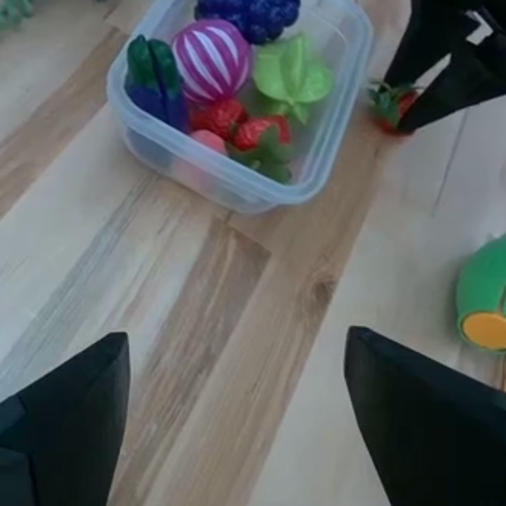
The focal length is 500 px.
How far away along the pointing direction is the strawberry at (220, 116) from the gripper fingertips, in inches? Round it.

8 in.

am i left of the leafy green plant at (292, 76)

Yes.

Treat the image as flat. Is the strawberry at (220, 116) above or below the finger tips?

Above.

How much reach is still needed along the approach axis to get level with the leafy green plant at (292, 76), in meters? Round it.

0.21 m.

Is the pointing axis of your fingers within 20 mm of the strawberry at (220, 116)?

No.

